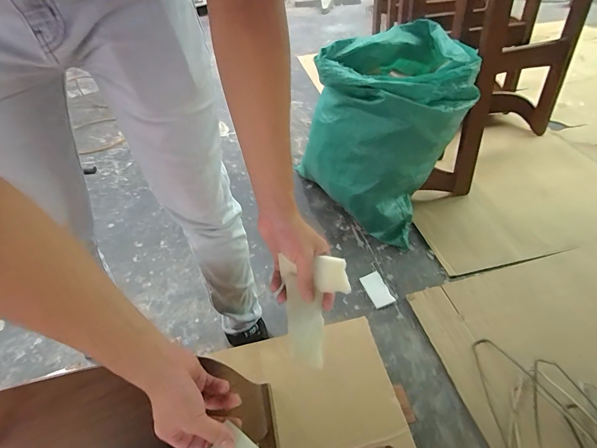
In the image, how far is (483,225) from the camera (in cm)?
115.7

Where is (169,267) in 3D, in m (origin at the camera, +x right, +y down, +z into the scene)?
(-0.422, 0.143, 1.138)

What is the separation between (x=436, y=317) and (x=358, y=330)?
0.890ft

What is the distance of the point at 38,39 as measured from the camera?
39.4 cm

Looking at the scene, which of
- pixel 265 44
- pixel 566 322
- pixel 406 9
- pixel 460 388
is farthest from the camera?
pixel 406 9

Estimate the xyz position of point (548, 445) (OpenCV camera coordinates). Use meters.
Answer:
(0.502, 0.445, 0.695)

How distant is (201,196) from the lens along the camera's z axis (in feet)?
1.86

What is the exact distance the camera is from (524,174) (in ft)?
4.75

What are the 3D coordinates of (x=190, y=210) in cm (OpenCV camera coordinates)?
(-18.6, -2.4, 59.5)

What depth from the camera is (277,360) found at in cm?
77.1

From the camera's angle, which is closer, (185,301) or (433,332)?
(433,332)

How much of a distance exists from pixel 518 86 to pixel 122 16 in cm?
170.4

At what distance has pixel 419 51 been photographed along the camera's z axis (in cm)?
113.8

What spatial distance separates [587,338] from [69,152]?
46.98 inches

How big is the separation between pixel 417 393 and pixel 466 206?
2.351 feet

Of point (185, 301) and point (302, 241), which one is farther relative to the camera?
point (185, 301)

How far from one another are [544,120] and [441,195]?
67.9 cm

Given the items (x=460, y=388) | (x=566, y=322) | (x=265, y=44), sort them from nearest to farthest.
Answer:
(x=265, y=44) < (x=460, y=388) < (x=566, y=322)

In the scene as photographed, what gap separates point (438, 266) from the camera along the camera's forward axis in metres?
1.06

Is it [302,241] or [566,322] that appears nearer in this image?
[302,241]

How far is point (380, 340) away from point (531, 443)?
360 millimetres

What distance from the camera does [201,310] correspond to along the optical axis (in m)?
1.02

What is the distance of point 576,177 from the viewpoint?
133.4 centimetres
